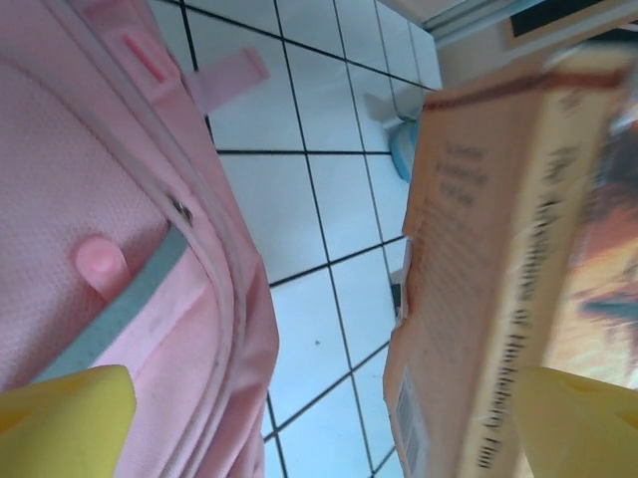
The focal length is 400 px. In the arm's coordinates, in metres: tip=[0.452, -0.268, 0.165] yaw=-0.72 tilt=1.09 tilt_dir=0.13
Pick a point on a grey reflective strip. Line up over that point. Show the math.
Grey reflective strip: pixel (103, 331)
Spot straight below the gripper: (139, 370)
Offset right in the picture ~ -0.020 m
Offset up in the picture ~ 0.013 m
Picture right, in the arm's axes = (cos(yaw), sin(yaw)) = (cos(-0.72), sin(-0.72)) = (0.752, -0.659)
Picture up, in the arm's axes = (-sin(yaw), cos(yaw)) = (0.659, 0.752)
Move = offset right * picture right + offset up * picture up = -0.020 * (0.752, -0.659) + 0.013 * (0.659, 0.752) = (-0.006, 0.023) m
New position = tip + move = (0.452, -0.268) + (-0.006, 0.023) = (0.446, -0.245) m
Length of the move = sqrt((-0.006)**2 + 0.023**2) = 0.024 m
Lined up already (within 0.02 m)? 0.024 >= 0.02, so no
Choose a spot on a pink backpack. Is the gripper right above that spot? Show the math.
Pink backpack: pixel (132, 266)
Spot straight below the gripper: (139, 370)
Offset right in the picture ~ -0.012 m
Offset up in the picture ~ 0.036 m
Picture right, in the arm's axes = (cos(yaw), sin(yaw)) = (cos(-0.72), sin(-0.72)) = (0.752, -0.659)
Picture up, in the arm's axes = (-sin(yaw), cos(yaw)) = (0.659, 0.752)
Move = offset right * picture right + offset up * picture up = -0.012 * (0.752, -0.659) + 0.036 * (0.659, 0.752) = (0.015, 0.035) m
New position = tip + move = (0.452, -0.268) + (0.015, 0.035) = (0.467, -0.233) m
Length of the move = sqrt(0.015**2 + 0.035**2) = 0.038 m
Lined up (within 0.02 m)? 0.038 >= 0.02, so no
